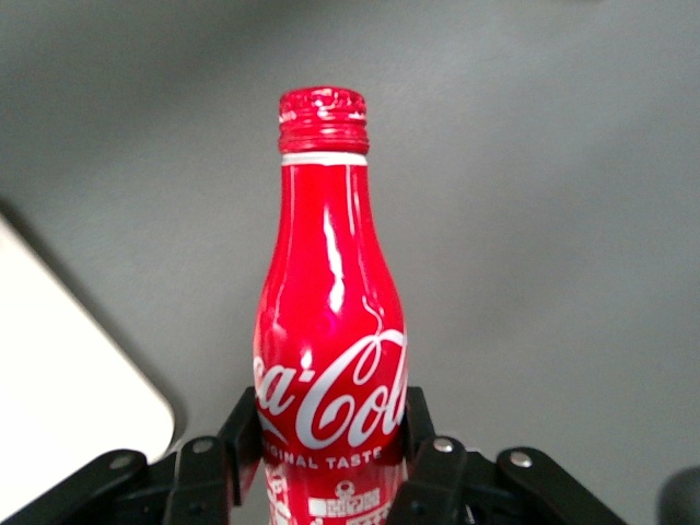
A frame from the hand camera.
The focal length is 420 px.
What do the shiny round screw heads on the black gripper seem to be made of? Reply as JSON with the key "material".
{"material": "metal"}
Now find how far the bottle at (328, 328) is from the spot at (66, 383). Measure in centimeters. Leave out the unit.
33.8
Is the spot at (315, 129) less than 21 centimeters from the camera?
yep
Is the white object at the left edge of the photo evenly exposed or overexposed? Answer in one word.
Overexposed
Which of the bottle at (328, 328) and the spot at (66, 383) is the camera farther from?
spot at (66, 383)
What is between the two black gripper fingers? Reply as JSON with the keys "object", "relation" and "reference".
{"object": "red bottle", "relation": "between", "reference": "black gripper fingers"}
Checking: how far is the spot at (236, 458) from my camera right now in centimeters? Leave out the unit.
11.3
